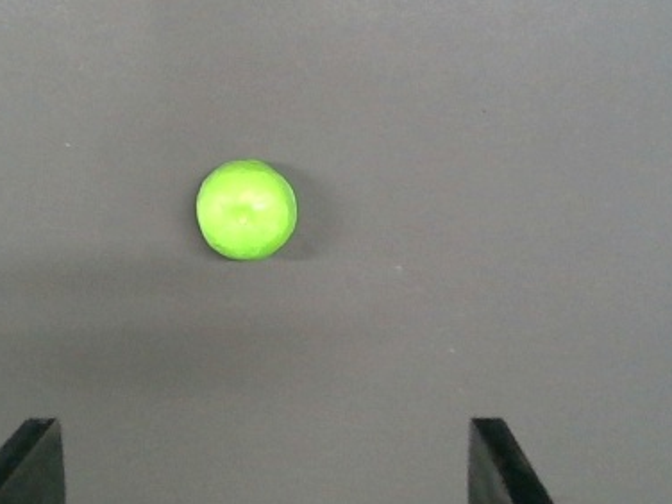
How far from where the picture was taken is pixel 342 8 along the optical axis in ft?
1.753

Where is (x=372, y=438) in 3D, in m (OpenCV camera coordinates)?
(0.031, 0.164, 0.629)

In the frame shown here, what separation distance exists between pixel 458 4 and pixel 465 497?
431 millimetres

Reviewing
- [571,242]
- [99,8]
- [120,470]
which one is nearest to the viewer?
[99,8]

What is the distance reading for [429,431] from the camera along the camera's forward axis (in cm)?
63.0

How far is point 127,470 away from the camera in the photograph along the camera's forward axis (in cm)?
62.9

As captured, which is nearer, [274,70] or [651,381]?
[274,70]

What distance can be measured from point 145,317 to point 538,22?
40.6 centimetres

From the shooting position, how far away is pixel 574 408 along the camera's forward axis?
2.063 feet

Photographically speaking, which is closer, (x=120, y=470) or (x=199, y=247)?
(x=199, y=247)

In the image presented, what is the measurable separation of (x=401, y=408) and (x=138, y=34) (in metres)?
0.387

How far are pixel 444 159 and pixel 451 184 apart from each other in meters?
0.022

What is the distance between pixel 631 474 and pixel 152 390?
434 millimetres

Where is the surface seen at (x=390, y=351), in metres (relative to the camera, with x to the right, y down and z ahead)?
(0.046, 0.084, 0.609)

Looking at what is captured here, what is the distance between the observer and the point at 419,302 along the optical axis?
0.599 metres

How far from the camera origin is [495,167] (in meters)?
0.572

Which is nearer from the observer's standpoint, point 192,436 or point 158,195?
point 158,195

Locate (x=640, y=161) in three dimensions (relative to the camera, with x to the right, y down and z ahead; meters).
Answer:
(0.249, -0.075, 0.575)

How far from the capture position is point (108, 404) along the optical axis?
2.010 ft

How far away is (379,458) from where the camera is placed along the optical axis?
635mm

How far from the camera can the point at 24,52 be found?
533 millimetres

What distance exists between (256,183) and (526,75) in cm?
23.6

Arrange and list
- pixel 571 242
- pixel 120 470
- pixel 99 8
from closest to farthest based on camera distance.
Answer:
1. pixel 99 8
2. pixel 571 242
3. pixel 120 470
